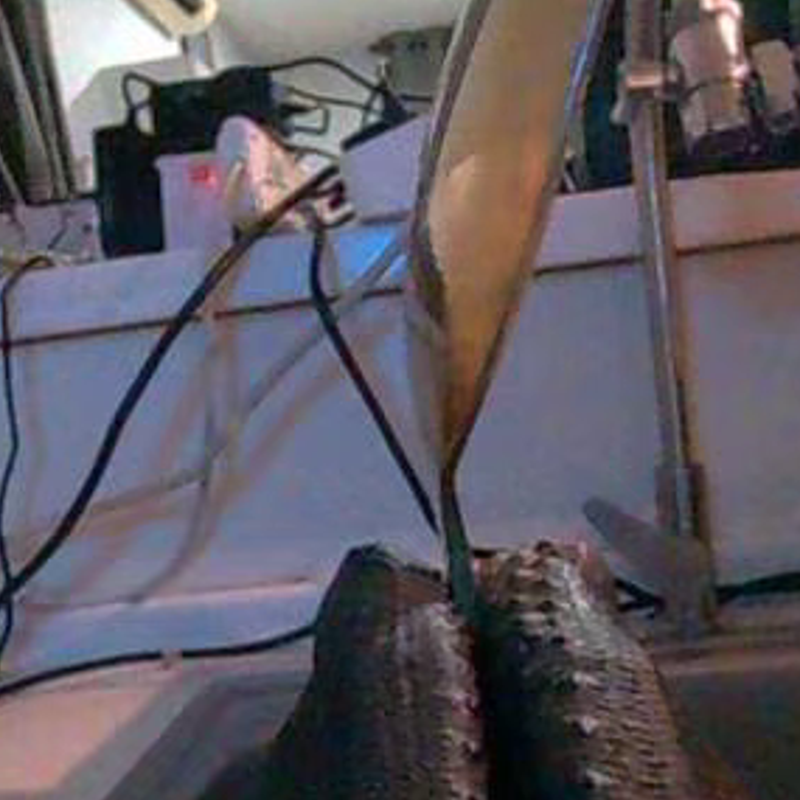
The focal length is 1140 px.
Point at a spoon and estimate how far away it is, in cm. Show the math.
Location: (512, 122)
Edge pixels: (419, 194), (545, 224)
Span in pixels = sqrt((545 - 419)^2 + (224 - 194)^2) = 130 px
True span: about 1.2 cm
Depth = focal length * true span / span in pixels = 1140 * 1.2 / 130 = 10.5 cm
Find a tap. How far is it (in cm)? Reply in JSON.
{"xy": [658, 217], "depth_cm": 53.9}
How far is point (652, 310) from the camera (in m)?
0.55
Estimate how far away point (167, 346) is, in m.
0.56
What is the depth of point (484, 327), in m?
0.10
